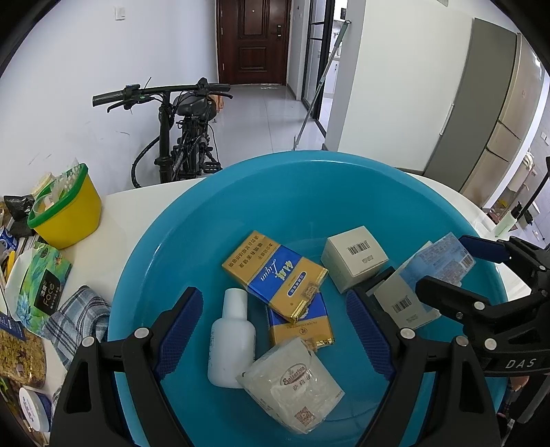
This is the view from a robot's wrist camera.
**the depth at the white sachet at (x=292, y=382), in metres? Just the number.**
0.125

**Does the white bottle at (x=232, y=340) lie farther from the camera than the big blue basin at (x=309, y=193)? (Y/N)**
N

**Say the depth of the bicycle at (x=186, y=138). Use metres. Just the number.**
0.967

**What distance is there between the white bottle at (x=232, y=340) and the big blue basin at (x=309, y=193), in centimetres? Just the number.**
16.8

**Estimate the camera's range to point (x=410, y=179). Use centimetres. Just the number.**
20.6

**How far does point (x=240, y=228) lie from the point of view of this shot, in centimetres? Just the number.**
20.8

